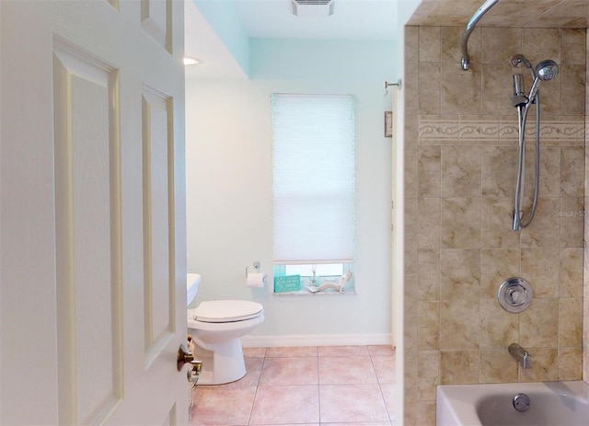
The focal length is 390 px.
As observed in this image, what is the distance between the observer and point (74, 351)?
54cm

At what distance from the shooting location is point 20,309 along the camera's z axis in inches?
16.6

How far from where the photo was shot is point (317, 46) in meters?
3.10

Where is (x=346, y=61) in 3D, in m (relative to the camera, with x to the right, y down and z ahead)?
(0.42, -1.22, 3.11)

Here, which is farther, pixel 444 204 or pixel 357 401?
pixel 357 401

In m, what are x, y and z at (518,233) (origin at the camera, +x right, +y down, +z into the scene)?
(0.95, 0.09, 1.65)

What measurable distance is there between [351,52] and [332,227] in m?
1.41

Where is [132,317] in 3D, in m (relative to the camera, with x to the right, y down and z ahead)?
(-0.30, 0.20, 0.72)

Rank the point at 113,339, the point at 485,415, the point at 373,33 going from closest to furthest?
the point at 113,339 < the point at 485,415 < the point at 373,33

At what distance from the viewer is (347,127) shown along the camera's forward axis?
311 cm

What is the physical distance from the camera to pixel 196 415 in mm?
2262

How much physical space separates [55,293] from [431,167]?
1483mm

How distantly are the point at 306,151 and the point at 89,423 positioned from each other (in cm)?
268

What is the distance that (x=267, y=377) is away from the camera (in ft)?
8.86

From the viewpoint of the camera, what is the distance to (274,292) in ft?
10.5

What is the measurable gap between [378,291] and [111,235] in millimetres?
2818

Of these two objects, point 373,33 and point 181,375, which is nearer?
point 181,375

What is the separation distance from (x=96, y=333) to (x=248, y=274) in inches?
98.1

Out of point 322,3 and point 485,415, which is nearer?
point 485,415

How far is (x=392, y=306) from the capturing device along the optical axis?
10.5ft

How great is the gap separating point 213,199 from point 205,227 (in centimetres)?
24

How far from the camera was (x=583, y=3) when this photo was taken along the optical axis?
4.54 ft

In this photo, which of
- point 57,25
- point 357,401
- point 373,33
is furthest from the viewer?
point 373,33
